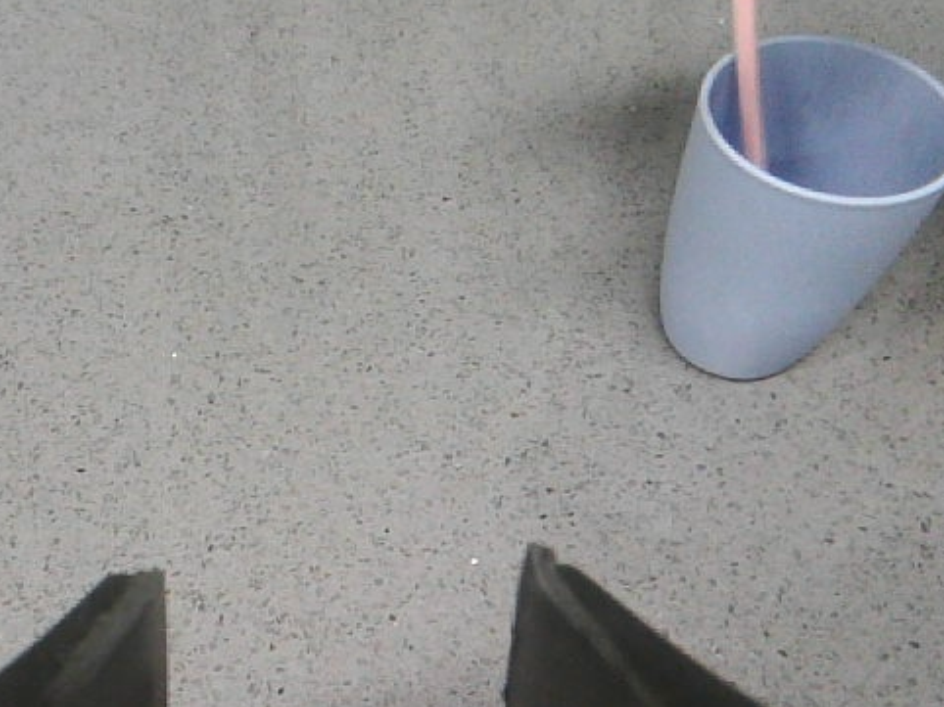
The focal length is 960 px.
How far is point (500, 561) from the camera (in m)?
0.33
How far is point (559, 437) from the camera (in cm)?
35.8
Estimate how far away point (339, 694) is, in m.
0.31
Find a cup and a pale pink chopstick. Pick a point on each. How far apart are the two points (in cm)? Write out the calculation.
Cup: at (776, 249), depth ≈ 29.7 cm
Pale pink chopstick: at (758, 145), depth ≈ 31.6 cm
Gap in the image plane ≈ 3.7 cm
Depth gap = 31.6 − 29.7 = 1.9 cm
Total distance = √(gap in the image plane² + depth gap²) = √(3.7² + 1.9²) = 4.2 cm
